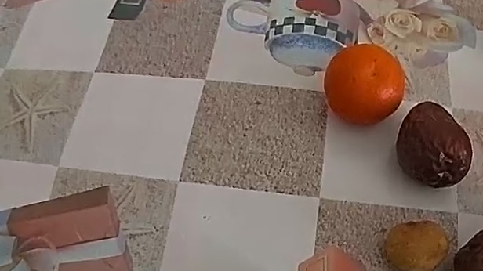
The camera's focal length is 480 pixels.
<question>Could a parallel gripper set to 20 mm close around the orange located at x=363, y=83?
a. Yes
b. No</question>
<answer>b</answer>
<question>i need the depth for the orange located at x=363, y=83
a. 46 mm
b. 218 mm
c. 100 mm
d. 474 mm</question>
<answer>b</answer>
